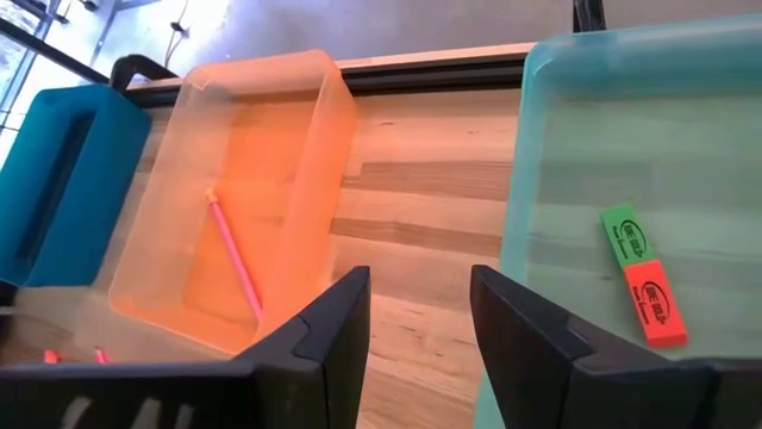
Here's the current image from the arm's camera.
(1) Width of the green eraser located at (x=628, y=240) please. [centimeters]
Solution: Width-wise, the green eraser located at (x=628, y=240) comes in at 2.1 cm.
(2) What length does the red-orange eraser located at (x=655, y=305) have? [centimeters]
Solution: The true length of the red-orange eraser located at (x=655, y=305), not its pixel size, is 4.9 cm.
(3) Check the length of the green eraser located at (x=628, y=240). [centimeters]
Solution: The span of the green eraser located at (x=628, y=240) along its longest direction is 3.9 cm.
